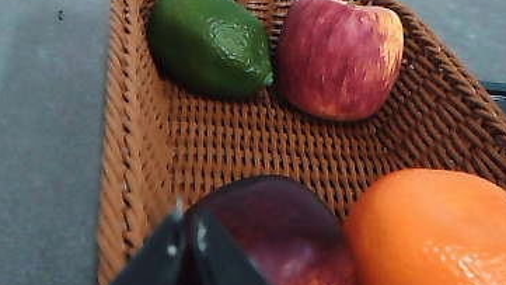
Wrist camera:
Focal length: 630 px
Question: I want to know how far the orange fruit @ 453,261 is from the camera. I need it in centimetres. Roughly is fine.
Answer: 22 cm

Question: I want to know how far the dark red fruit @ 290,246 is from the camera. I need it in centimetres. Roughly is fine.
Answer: 21 cm

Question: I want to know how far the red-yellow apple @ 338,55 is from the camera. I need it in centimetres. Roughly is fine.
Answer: 34 cm

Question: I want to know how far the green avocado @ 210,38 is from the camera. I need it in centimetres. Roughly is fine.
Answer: 35 cm

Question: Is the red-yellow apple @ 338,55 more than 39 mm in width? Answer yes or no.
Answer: yes

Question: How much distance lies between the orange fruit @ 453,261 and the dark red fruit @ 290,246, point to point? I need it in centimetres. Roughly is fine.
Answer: 6 cm

